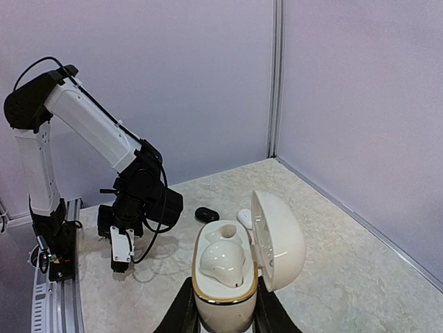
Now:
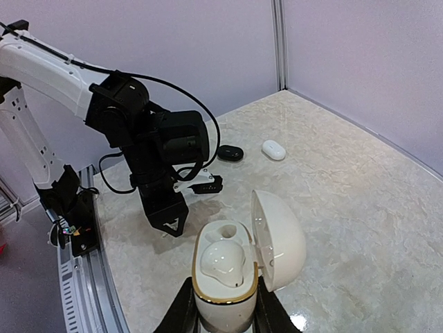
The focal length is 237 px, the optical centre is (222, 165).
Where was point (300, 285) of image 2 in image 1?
out of view
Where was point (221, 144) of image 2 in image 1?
[200, 206]
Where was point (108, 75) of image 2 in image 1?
moved
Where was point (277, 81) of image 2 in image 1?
[266, 147]
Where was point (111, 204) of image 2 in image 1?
[92, 240]
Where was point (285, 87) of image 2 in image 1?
[273, 155]
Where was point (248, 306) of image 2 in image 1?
on the gripper
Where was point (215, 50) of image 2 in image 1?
[211, 113]
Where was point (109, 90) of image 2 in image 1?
moved
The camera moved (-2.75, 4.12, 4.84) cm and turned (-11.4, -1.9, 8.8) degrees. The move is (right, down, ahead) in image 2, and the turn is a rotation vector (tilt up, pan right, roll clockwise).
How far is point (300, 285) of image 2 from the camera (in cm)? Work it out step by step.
In image 1: out of view, so can't triangulate
Estimated depth: about 32.3 cm
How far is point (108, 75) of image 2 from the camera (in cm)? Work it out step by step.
In image 1: it moved, so can't triangulate
Estimated depth: about 26.7 cm
